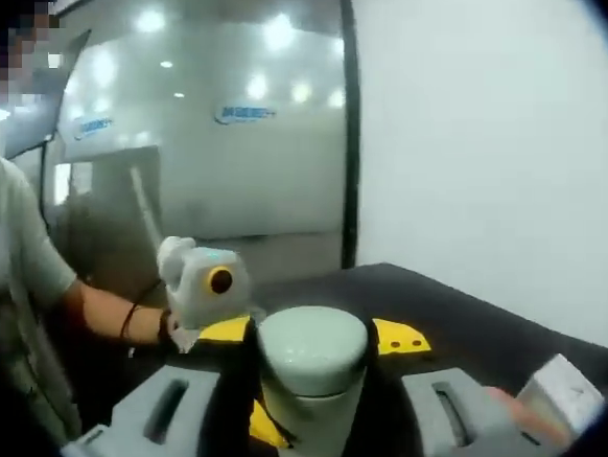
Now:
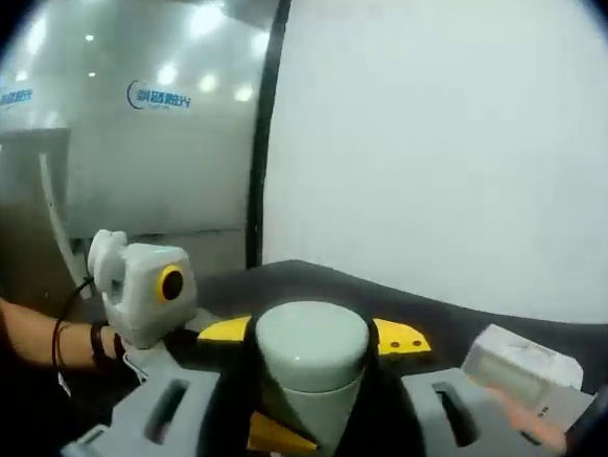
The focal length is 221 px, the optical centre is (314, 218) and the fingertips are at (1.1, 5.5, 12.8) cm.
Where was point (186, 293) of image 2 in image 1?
[236, 289]
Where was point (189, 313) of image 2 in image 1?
[240, 305]
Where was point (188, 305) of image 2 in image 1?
[239, 299]
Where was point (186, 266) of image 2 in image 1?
[238, 266]
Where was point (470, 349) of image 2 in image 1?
[526, 385]
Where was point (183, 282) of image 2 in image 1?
[232, 280]
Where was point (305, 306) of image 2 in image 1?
[305, 310]
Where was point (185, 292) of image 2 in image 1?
[235, 288]
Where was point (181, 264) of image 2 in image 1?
[231, 265]
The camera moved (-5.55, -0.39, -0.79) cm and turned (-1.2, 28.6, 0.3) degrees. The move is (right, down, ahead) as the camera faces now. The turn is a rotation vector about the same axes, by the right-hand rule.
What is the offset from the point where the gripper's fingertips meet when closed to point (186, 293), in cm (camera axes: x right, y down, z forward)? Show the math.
Same point in image 1: (236, 289)
Lens distortion: too large to triangulate
Depth by eye ≈ 13.8 cm
Right of the camera ≈ -9.6 cm
Down from the camera ≈ 5.6 cm
Offset = (right, down, depth) - fingertips = (-9.6, 5.6, 13.8) - (1.1, 5.5, 12.8) = (-10.7, 0.1, 1.0) cm
Would closing now pinch that exact spot? no
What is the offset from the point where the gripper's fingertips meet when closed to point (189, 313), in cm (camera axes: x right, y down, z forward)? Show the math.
Same point in image 1: (240, 305)
Lens distortion: too large to triangulate
Depth by eye ≈ 14.4 cm
Right of the camera ≈ -10.0 cm
Down from the camera ≈ 7.5 cm
Offset = (right, down, depth) - fingertips = (-10.0, 7.5, 14.4) - (1.1, 5.5, 12.8) = (-11.1, 2.0, 1.6) cm
Would closing now pinch that exact spot? no
